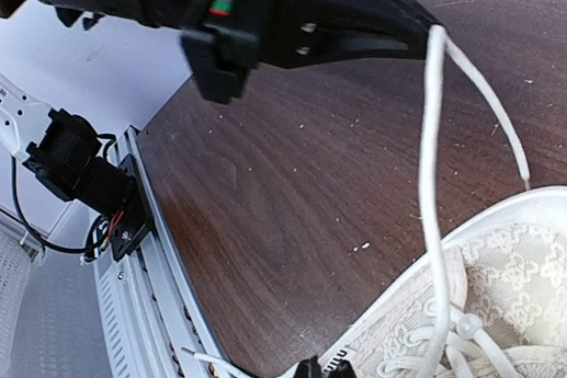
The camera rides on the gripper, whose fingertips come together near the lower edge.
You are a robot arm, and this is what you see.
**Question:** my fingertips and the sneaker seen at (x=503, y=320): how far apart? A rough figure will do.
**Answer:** Roughly 9 cm.

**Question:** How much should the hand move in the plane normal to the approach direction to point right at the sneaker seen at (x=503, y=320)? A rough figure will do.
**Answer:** Right by 7 cm, then down by 2 cm.

